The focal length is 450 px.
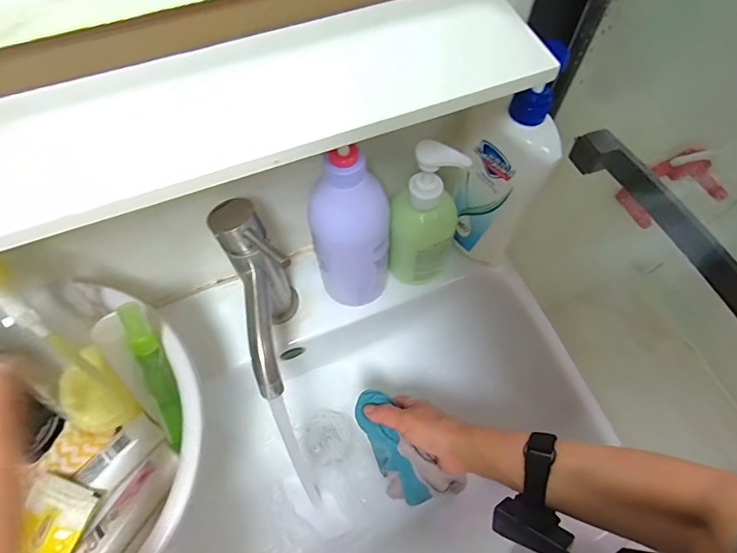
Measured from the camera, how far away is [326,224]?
428 millimetres

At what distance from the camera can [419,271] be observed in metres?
0.546

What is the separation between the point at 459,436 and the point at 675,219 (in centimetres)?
29.4

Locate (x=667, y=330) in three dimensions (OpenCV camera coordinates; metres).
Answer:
(0.369, 0.066, 0.534)

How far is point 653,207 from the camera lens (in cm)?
43.3

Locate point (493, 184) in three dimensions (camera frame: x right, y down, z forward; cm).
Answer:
(13.8, -10.0, 49.0)

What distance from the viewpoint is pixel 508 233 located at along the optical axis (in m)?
0.529

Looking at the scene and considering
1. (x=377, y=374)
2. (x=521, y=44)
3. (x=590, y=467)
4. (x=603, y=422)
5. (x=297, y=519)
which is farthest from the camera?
(x=377, y=374)

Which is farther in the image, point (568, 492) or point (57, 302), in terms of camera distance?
point (57, 302)

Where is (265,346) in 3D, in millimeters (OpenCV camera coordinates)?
(-95, 65, 419)

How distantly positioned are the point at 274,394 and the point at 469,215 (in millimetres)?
305

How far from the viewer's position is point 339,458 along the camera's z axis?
61.6 cm

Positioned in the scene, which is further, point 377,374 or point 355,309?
point 377,374

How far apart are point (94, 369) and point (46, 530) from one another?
150 mm

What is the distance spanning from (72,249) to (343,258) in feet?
0.827

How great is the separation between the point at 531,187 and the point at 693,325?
272mm

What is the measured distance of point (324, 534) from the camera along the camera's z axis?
0.568 metres

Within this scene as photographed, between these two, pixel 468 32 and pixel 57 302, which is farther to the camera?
pixel 57 302

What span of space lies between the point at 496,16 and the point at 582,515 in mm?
415

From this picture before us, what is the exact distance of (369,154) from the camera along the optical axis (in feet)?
1.661

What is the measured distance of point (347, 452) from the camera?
0.620 m

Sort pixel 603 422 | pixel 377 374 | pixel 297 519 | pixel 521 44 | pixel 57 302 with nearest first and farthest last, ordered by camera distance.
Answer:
1. pixel 521 44
2. pixel 57 302
3. pixel 603 422
4. pixel 297 519
5. pixel 377 374

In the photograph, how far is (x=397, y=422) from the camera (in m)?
0.487
